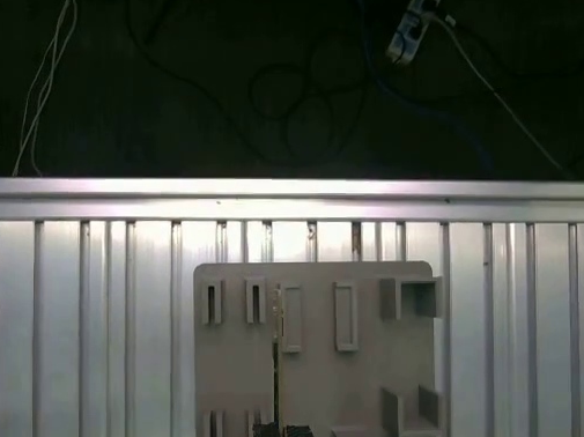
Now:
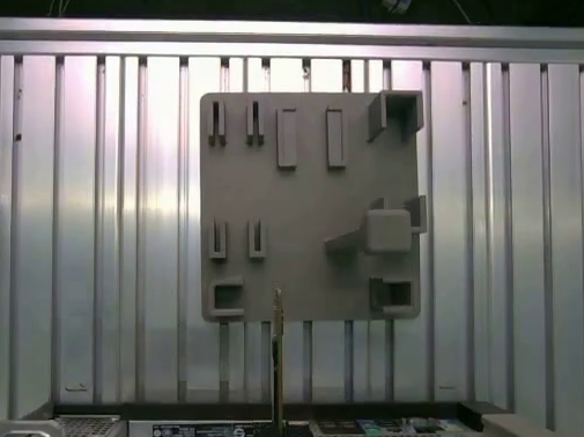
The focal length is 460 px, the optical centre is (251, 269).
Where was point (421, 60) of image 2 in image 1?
[438, 221]
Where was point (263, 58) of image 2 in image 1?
[263, 220]
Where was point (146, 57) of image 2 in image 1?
[134, 220]
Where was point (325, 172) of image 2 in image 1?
[333, 356]
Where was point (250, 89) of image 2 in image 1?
[250, 258]
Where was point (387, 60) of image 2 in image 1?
[401, 221]
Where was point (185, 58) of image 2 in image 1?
[177, 221]
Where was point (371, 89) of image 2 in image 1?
[384, 256]
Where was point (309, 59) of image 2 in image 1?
[315, 221]
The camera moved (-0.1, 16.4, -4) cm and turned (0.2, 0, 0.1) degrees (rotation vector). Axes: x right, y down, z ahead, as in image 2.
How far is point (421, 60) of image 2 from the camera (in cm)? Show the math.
In image 1: (438, 221)
Lens distortion: small
Without the rotation = (438, 221) rotated by (-0.2, 0, -0.1) degrees = (438, 222)
Parallax in y = 222 - 60 = 162 px
Pixels from centre = 222 - 269 = -47 px
Depth = (focal length * move down - pixels from centre * move ahead) / parallax = (460 * 16.4 - (-47) * (-4)) / 162 = (7544 - 188) / 162 = 7356 / 162 = 45.4 cm
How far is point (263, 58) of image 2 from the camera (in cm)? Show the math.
In image 1: (263, 220)
Lens distortion: small
Without the rotation = (263, 220) rotated by (-0.2, 0, -0.1) degrees = (263, 222)
Parallax in y = 222 - 58 = 164 px
Pixels from centre = 222 - 269 = -47 px
Depth = (focal length * move down - pixels from centre * move ahead) / parallax = (460 * 16.4 - (-47) * (-4)) / 164 = (7544 - 188) / 164 = 7356 / 164 = 44.9 cm
